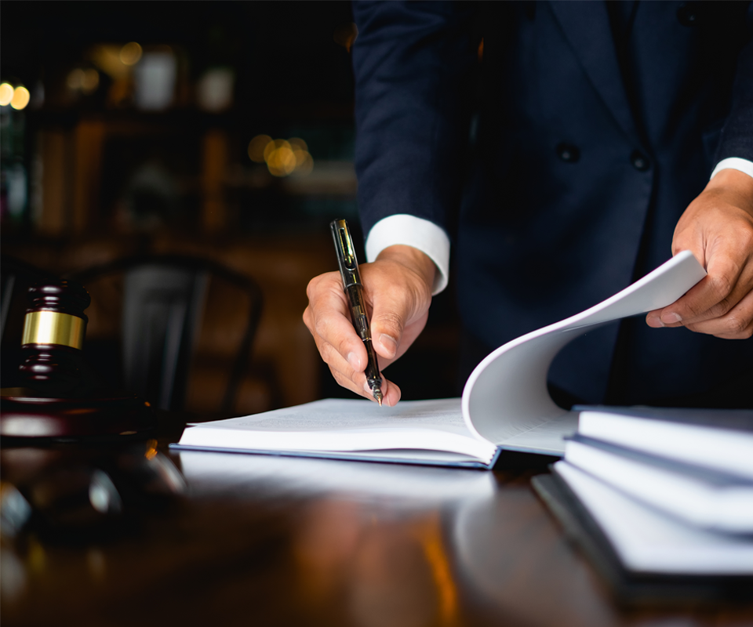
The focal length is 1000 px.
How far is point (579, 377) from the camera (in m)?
1.042
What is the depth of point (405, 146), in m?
0.972
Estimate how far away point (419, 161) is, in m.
0.965
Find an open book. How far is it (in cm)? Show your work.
Position in the image: (453, 423)
Edge pixels: (175, 447), (704, 274)
Size in the image = √((704 − 175)² + (447 − 274)²) = 557 px
Real size ≈ 39.1 cm
Distance from the camera = focal length × real size ÷ size in the image = 1000 × 39.1 ÷ 557 = 70.2 cm
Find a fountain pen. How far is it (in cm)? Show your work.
Position in the image: (356, 300)
Edge pixels: (337, 220), (381, 405)
Size in the image = √((381 − 337)² + (405 − 220)²) = 190 px
Real size ≈ 15.2 cm
Distance from the camera = focal length × real size ÷ size in the image = 1000 × 15.2 ÷ 190 = 80.0 cm
